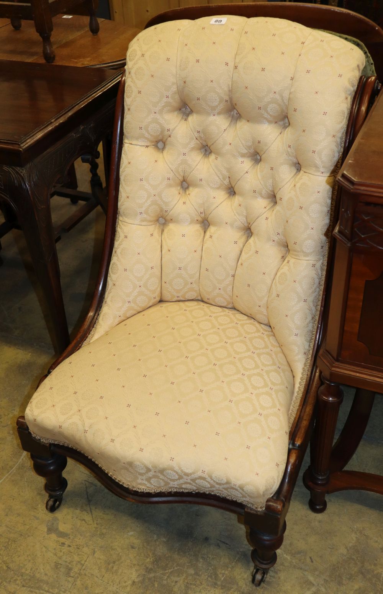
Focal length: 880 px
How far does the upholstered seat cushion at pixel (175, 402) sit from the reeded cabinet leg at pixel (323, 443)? Estimated: 0.35 meters.
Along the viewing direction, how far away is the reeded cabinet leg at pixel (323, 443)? It's about 1.88 meters away.
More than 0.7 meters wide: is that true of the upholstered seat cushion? no
